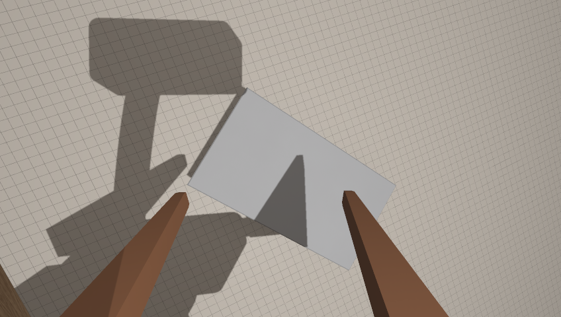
To center on the box seen at (288, 178), the arm must translate right.
Between the surface at (80, 195) and the surface at (10, 159), the end effector is closest to the surface at (80, 195).
The separation between the fingertips and the surface at (528, 105) measures 35.2 centimeters.
For the fingertips to be even with the box seen at (288, 178), the arm must advance 6.4 centimeters.
